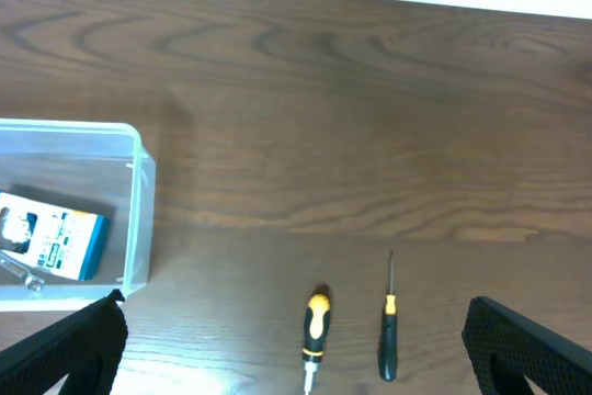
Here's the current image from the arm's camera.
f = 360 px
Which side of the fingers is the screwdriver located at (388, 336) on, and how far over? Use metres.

0.116 metres to the right

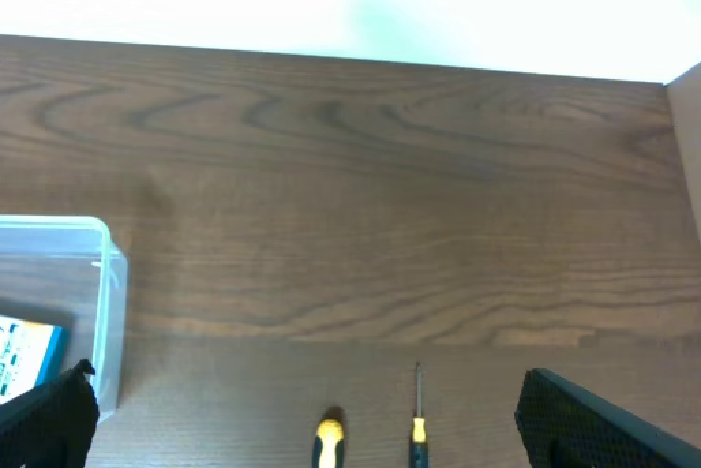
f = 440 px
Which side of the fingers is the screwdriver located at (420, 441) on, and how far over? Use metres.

0.115 metres to the right

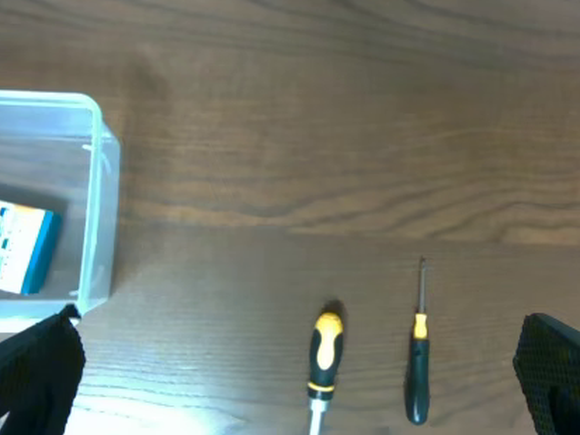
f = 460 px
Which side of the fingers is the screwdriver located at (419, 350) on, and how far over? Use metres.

0.117 metres to the right

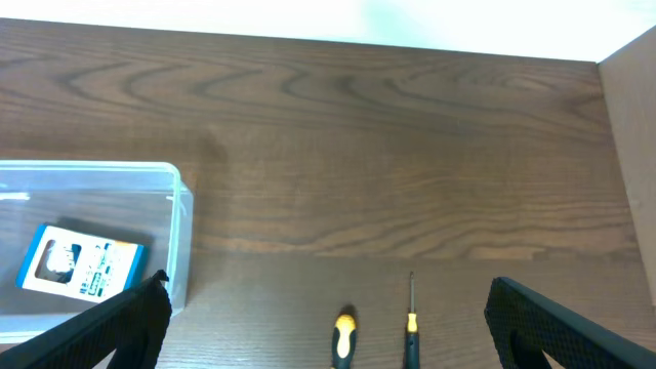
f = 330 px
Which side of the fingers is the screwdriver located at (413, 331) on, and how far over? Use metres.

0.115 metres to the right

